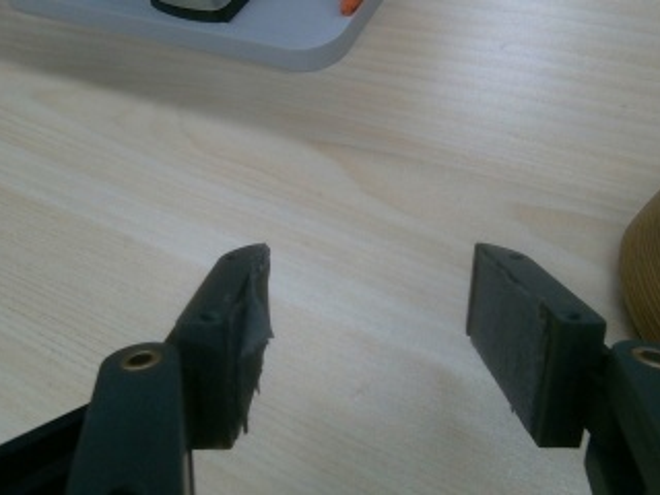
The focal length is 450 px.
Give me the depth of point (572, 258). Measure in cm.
15.1

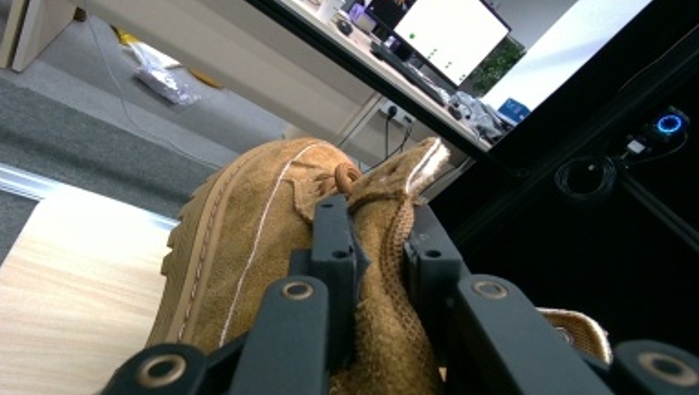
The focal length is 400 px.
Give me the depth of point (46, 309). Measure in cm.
32.0

